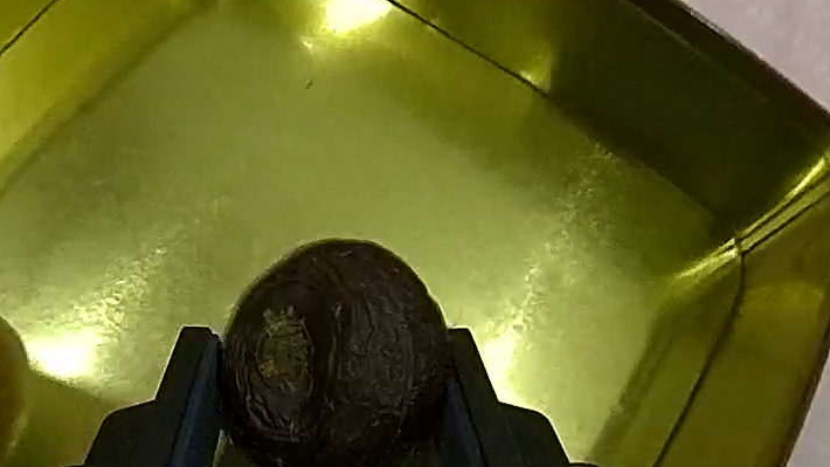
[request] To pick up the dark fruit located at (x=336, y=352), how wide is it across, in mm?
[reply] 38 mm
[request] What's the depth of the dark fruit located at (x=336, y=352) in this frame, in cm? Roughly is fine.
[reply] 10 cm
